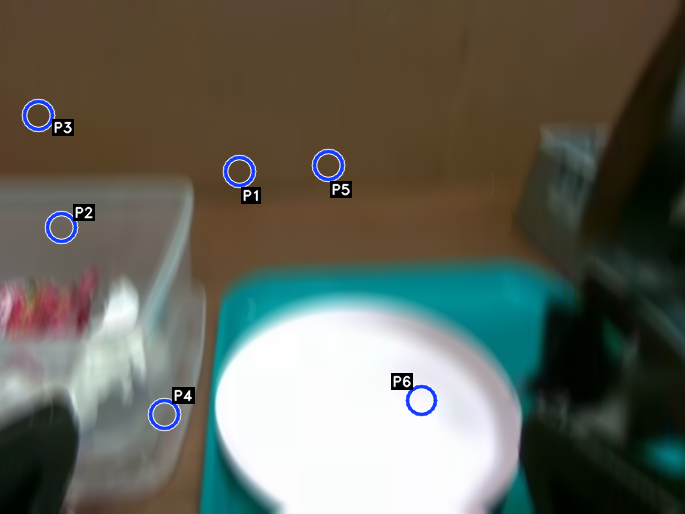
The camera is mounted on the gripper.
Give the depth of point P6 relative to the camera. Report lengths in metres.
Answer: 0.312
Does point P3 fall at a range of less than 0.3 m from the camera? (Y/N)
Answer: N
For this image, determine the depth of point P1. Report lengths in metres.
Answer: 0.586
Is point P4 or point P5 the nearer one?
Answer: point P4
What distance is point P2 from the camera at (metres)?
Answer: 0.347
